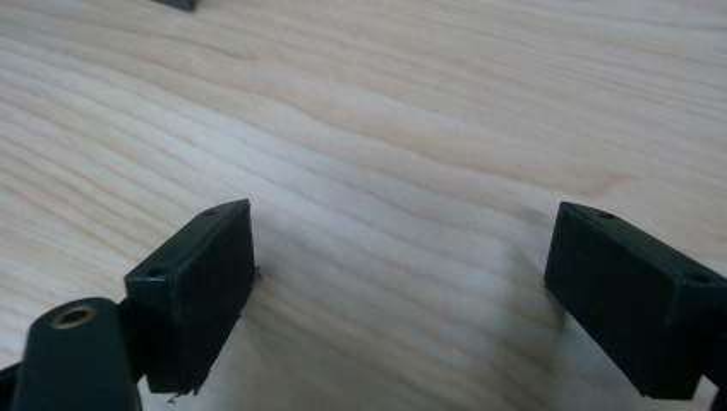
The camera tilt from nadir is 27 degrees.
